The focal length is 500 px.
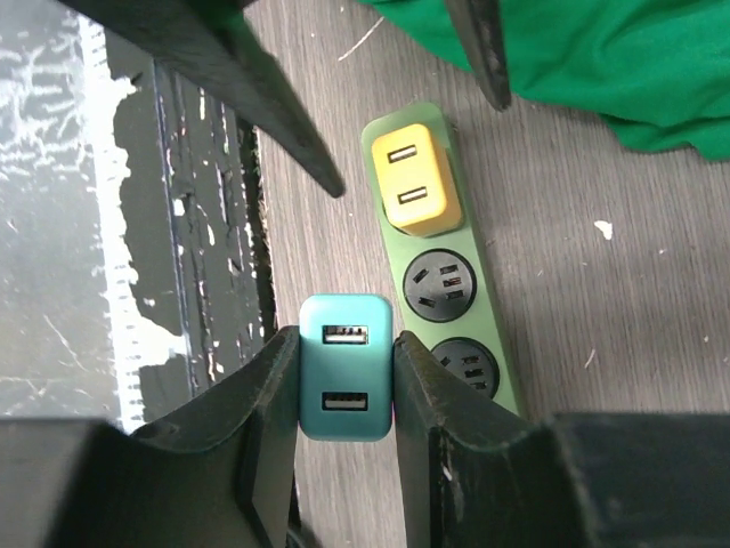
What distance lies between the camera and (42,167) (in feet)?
1.249

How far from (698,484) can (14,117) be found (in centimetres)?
49.6

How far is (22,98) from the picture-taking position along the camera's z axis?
391mm

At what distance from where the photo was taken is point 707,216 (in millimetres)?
230

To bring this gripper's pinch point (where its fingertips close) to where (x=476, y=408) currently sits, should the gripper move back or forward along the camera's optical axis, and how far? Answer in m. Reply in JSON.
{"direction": "back", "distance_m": 0.064}

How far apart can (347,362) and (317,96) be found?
0.712 ft

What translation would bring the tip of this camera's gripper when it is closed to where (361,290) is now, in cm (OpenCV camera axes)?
(0.3, -1.0, 14.1)

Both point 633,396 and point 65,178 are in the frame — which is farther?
point 65,178

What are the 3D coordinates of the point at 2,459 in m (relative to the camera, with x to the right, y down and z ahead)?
(-0.024, 0.012, 0.032)

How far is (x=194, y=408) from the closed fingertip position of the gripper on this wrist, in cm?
6.8

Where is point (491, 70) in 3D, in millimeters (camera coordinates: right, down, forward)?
(41, -67, 162)

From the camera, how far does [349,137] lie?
11.58 inches

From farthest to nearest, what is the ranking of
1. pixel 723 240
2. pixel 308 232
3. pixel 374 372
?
1. pixel 308 232
2. pixel 723 240
3. pixel 374 372

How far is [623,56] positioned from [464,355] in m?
0.150

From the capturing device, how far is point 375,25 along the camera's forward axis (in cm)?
29.0

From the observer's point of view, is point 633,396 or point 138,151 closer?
point 633,396

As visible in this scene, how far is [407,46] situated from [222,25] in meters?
0.174

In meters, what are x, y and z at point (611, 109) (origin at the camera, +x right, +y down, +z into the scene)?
(0.108, -0.072, 0.218)

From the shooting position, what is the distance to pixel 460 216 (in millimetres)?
226

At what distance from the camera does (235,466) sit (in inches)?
2.88

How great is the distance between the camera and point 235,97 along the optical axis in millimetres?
148

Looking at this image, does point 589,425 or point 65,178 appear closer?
point 589,425

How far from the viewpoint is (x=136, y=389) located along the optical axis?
1.129 feet

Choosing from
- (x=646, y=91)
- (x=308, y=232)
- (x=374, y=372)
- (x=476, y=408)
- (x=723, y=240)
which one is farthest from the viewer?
(x=308, y=232)

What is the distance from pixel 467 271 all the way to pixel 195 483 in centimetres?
19.6

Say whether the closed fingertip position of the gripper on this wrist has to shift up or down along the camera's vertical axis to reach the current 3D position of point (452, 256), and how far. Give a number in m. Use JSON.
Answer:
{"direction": "up", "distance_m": 0.028}

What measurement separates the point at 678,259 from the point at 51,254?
41.6 cm
